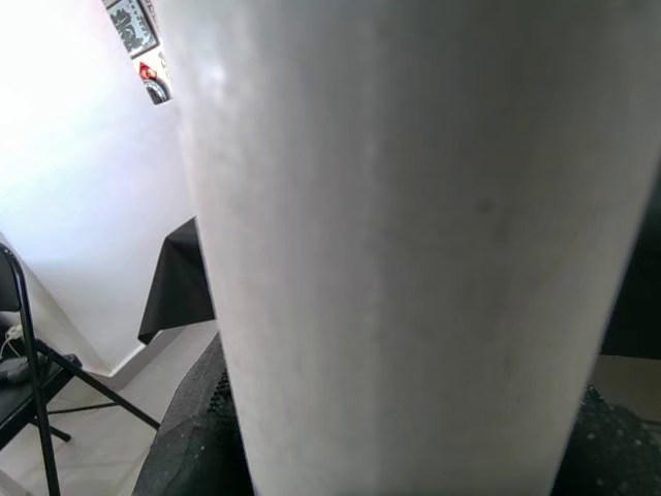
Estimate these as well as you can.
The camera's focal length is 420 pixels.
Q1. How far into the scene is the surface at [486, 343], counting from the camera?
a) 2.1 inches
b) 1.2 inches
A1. a)

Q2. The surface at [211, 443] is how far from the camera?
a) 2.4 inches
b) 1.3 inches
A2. a)

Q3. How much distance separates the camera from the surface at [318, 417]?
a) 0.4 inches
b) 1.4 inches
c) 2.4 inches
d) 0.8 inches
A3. c)

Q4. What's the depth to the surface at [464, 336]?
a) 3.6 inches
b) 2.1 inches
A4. b)

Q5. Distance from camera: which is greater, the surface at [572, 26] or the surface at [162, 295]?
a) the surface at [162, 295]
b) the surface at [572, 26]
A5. a)

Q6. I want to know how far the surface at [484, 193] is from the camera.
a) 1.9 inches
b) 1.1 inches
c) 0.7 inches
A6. a)

